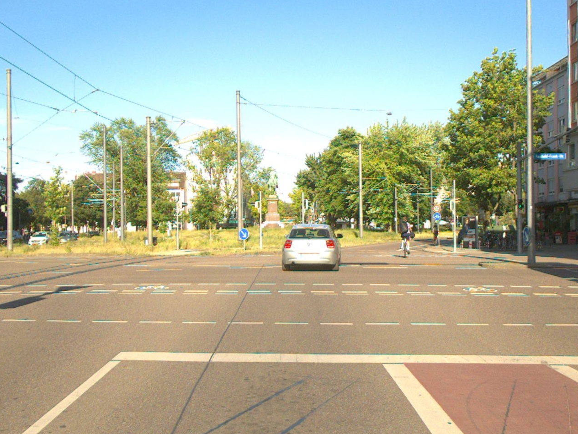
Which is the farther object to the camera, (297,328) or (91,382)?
(297,328)

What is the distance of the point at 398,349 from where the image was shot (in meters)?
9.06

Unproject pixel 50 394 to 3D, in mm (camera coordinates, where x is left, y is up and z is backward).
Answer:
(2123, -1507, -6606)

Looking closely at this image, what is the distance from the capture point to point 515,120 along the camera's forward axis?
63307 mm

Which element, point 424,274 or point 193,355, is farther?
point 424,274

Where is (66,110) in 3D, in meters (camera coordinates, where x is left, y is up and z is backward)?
(8.64, 3.92, -28.92)

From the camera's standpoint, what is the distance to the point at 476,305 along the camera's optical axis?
13.5 metres

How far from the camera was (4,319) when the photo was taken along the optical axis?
1142cm

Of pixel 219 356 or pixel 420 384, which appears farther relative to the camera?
pixel 219 356

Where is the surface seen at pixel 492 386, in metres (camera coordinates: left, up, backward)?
(-1.94, -1.54, -6.99)

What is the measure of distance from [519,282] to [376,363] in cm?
1113

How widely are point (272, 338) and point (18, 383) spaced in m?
3.60

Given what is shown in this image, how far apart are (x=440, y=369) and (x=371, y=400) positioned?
1595 mm

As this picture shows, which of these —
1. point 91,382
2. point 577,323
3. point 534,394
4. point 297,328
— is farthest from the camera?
point 577,323

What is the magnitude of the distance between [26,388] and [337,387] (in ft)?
9.40

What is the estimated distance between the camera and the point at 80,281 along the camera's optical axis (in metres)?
19.4

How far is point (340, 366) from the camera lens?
26.0ft

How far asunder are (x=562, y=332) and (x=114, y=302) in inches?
320

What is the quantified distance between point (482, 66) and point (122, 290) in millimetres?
44144

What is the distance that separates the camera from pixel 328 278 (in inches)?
764

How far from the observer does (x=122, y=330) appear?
10.2 m

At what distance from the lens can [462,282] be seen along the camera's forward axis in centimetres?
1836

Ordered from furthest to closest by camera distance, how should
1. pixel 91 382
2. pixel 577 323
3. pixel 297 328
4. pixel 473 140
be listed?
pixel 473 140 → pixel 577 323 → pixel 297 328 → pixel 91 382
